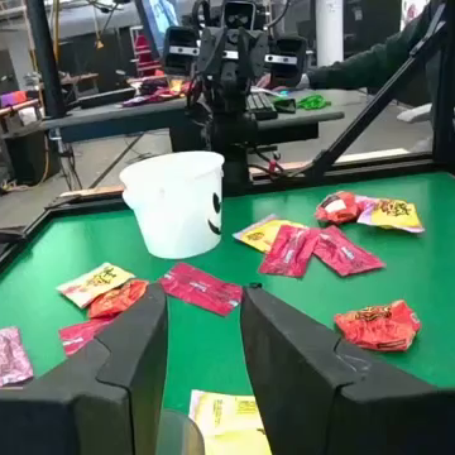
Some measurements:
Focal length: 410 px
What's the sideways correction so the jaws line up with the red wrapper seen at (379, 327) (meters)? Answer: right 0.169 meters
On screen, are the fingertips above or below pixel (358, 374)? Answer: above
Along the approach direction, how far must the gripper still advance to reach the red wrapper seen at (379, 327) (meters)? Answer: ~0.201 meters
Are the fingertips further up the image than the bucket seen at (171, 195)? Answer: no
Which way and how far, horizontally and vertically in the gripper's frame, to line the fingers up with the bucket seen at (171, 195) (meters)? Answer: left 0.008 meters, down 0.076 meters
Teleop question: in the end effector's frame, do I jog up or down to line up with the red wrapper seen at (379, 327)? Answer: down
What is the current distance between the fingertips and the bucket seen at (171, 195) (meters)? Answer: ~0.403 meters
